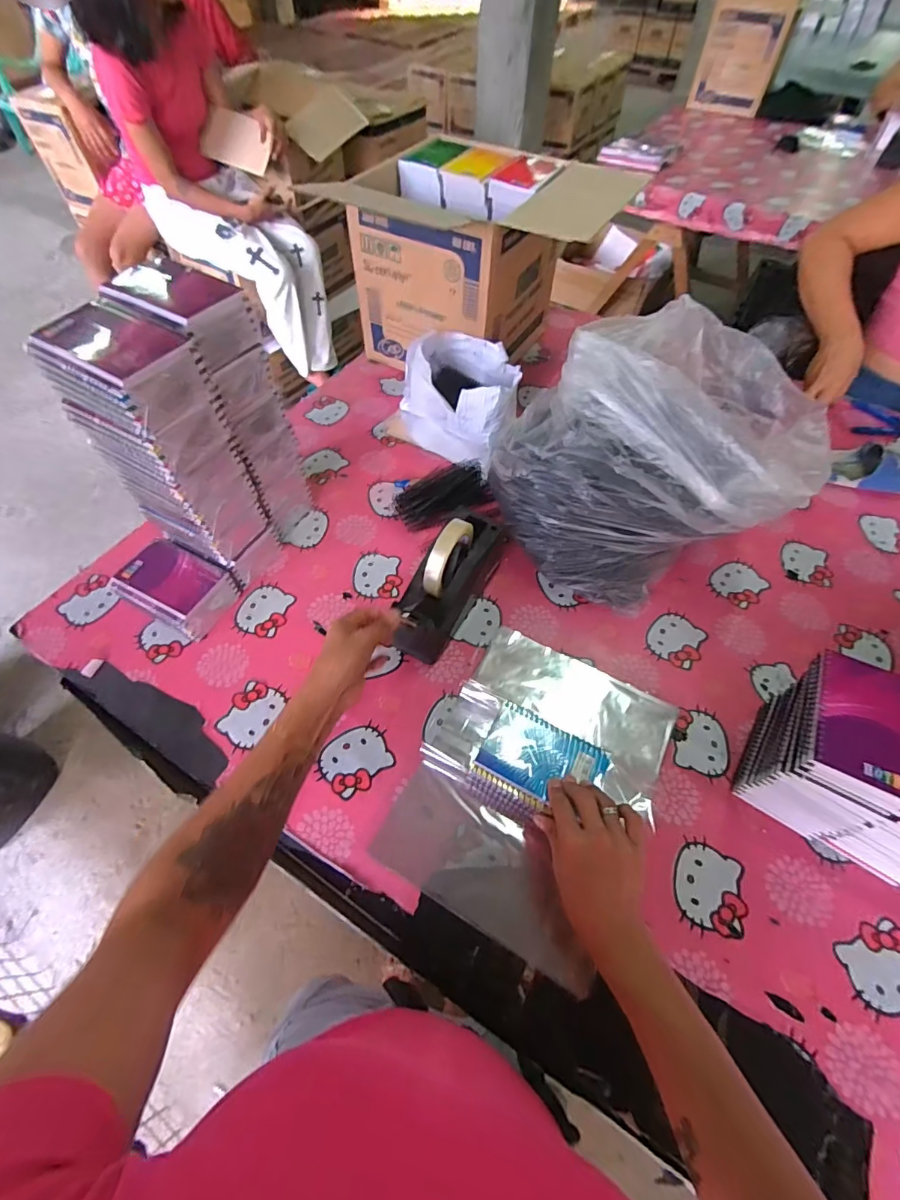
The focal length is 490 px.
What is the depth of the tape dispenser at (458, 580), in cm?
65.2
